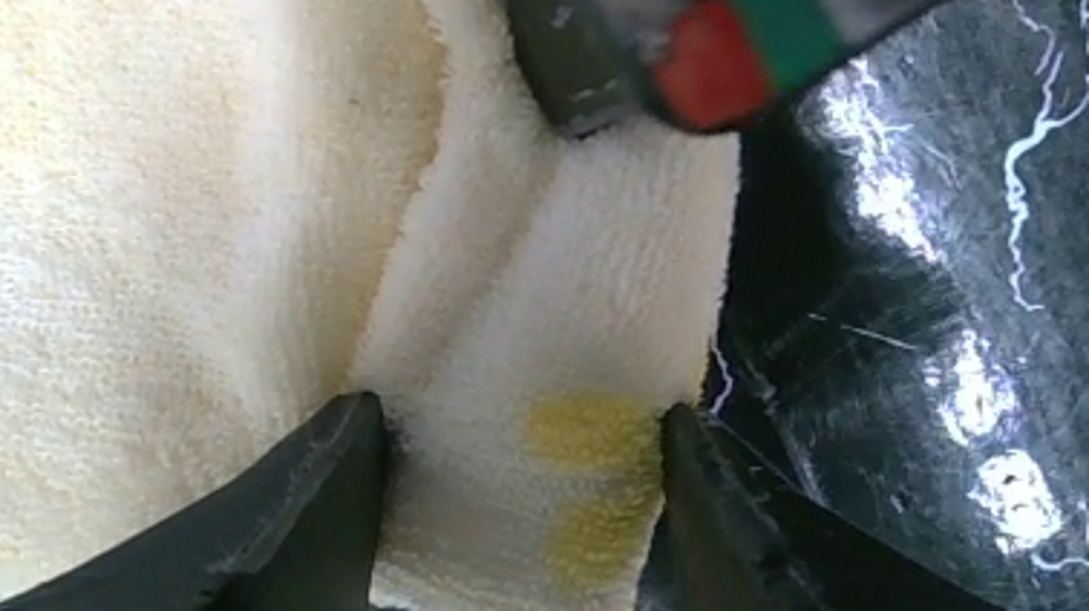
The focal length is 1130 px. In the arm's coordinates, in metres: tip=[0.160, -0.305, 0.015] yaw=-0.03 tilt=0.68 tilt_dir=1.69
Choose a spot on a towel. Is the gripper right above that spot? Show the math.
Towel: pixel (76, 122)
Going straight down, the gripper lands at: (522, 438)
Error right in the picture ≈ -0.057 m
Error up in the picture ≈ 0.040 m
Picture right, in the arm's axes = (cos(yaw), sin(yaw)) = (cos(-0.03), sin(-0.03)) = (1.000, -0.030)
Picture up, in the arm's axes = (-sin(yaw), cos(yaw)) = (0.030, 1.000)
Move = error right × picture right + error up × picture up = -0.057 × (1.000, -0.030) + 0.040 × (0.030, 1.000) = (-0.056, 0.042) m
New position = tip + move = (0.160, -0.305) + (-0.056, 0.042) = (0.104, -0.263) m
Length of the move = √((-0.056)² + 0.042²) = 0.070 m
Lined up (within 0.02 m)? 0.070 ≥ 0.02, so no
